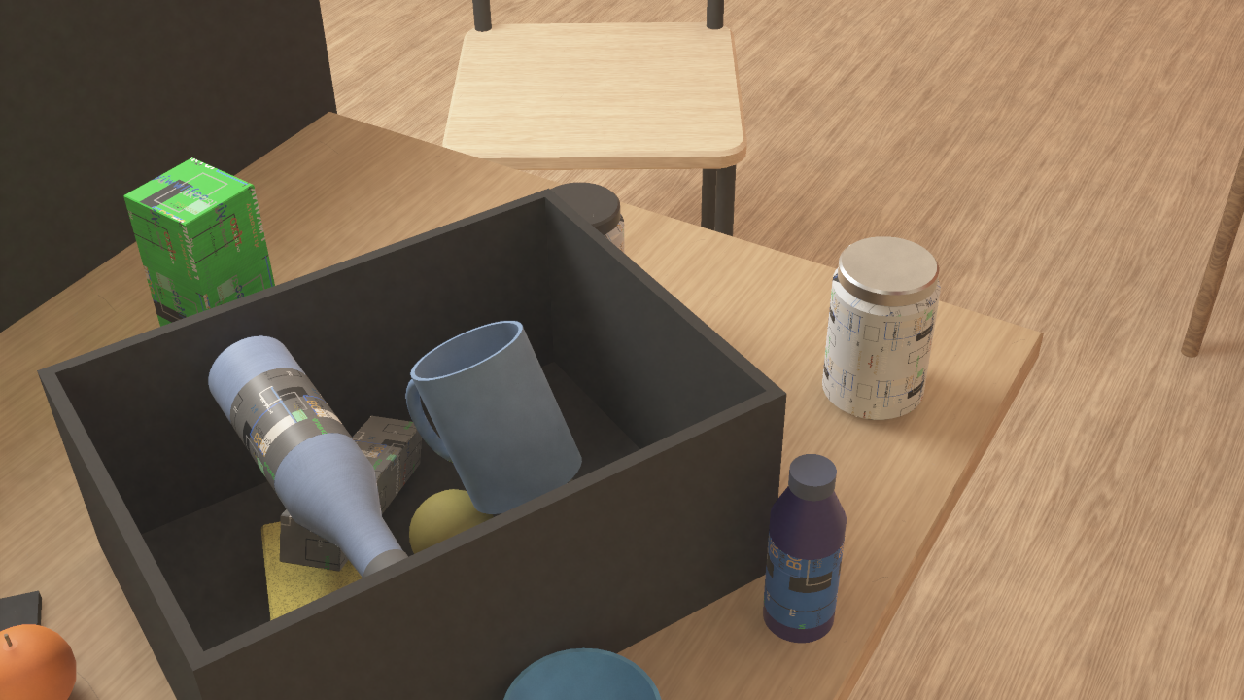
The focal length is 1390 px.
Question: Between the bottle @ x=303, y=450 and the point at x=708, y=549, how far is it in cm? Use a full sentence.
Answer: distance from the point at x=708, y=549 to the bottle @ x=303, y=450 is roughly 28.0 centimeters

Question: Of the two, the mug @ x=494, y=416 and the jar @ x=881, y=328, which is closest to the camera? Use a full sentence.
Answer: Comparing how far the mug @ x=494, y=416 and the jar @ x=881, y=328 are from the camera, the nearer is the mug.

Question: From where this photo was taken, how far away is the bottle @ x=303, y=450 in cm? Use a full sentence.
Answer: In camera coordinates, the bottle @ x=303, y=450 has a depth of 88.2 centimeters.

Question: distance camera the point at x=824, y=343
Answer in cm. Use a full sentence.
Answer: Relative to the camera, the point at x=824, y=343 sits at a depth of 121.7 centimeters.

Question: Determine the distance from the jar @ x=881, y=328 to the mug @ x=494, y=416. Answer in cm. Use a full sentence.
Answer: A straight line from the jar @ x=881, y=328 to the mug @ x=494, y=416 would be 32.6 centimeters long.

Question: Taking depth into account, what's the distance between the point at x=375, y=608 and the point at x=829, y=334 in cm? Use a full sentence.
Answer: The vector from the point at x=375, y=608 to the point at x=829, y=334 has a length of 47.7 centimeters.

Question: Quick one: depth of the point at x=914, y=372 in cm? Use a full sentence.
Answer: Relative to the camera, the point at x=914, y=372 sits at a depth of 110.9 centimeters.

